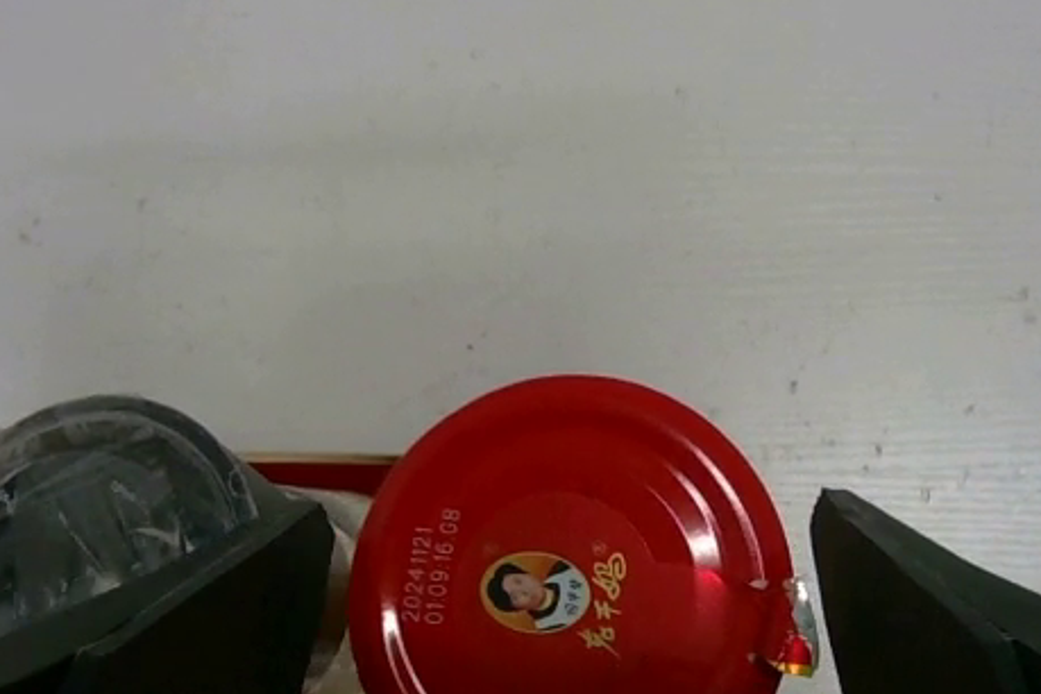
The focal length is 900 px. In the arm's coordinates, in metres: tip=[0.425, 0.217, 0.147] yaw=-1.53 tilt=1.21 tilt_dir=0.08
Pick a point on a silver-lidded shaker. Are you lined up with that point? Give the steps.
Silver-lidded shaker: at (73, 506)
Going straight down, the gripper lands at: (568, 516)
Offset right in the picture ≈ -0.077 m
Offset up in the picture ≈ 0.000 m
Picture right, in the arm's axes = (cos(yaw), sin(yaw)) = (cos(-1.53), sin(-1.53)) = (0.041, -0.999)
Picture up, in the arm's axes = (-sin(yaw), cos(yaw)) = (0.999, 0.041)
Move = offset right · picture right + offset up · picture up = -0.077 · (0.041, -0.999) + 0.000 · (0.999, 0.041) = (-0.003, 0.077) m
Goal = tip + move = (0.425, 0.217) + (-0.003, 0.077) = (0.422, 0.294) m
Distance to move = √((-0.003)² + 0.077²) = 0.077 m
Lined up (within 0.02 m)? 0.077 ≥ 0.02, so no
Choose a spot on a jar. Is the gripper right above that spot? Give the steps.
Jar: at (572, 597)
Going straight down, the gripper lands at: (568, 516)
Offset right in the picture ≈ 0.003 m
Offset up in the picture ≈ -0.016 m
Picture right, in the arm's axes = (cos(yaw), sin(yaw)) = (cos(-1.53), sin(-1.53)) = (0.041, -0.999)
Picture up, in the arm's axes = (-sin(yaw), cos(yaw)) = (0.999, 0.041)
Move = offset right · picture right + offset up · picture up = 0.003 · (0.041, -0.999) + (-0.016) · (0.999, 0.041) = (-0.016, -0.004) m
Goal = tip + move = (0.425, 0.217) + (-0.016, -0.004) = (0.409, 0.213) m
Distance to move = √((-0.016)² + (-0.004)²) = 0.016 m
Lined up (within 0.02 m)? 0.016 < 0.02, so yes
